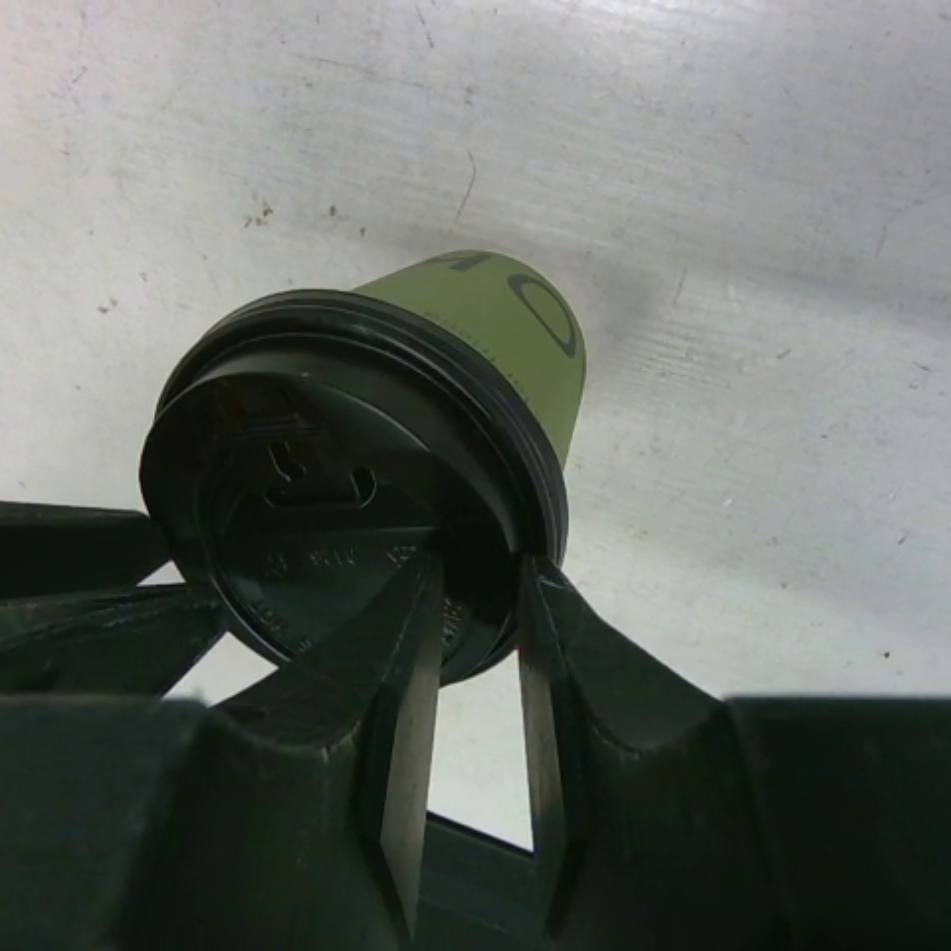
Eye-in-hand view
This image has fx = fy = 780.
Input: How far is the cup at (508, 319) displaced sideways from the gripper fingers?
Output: right by 0.6 cm
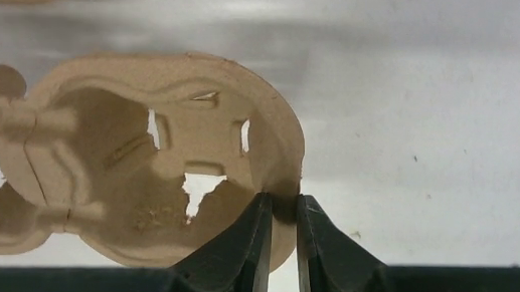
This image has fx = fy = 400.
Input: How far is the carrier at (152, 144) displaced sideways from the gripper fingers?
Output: left by 6.1 cm
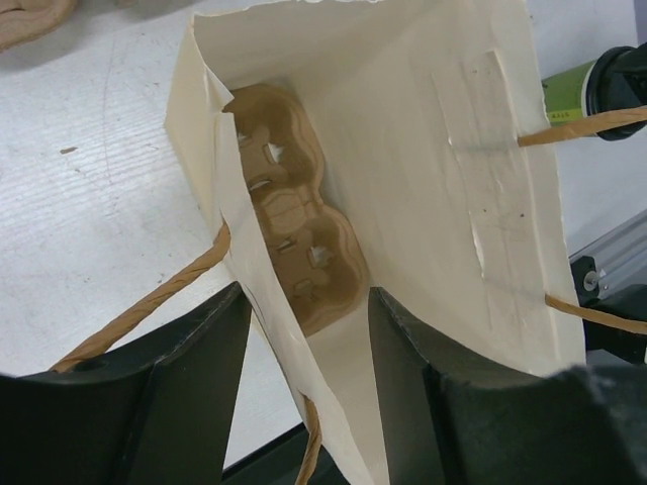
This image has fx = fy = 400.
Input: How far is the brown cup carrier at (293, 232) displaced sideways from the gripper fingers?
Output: left by 2.2 cm
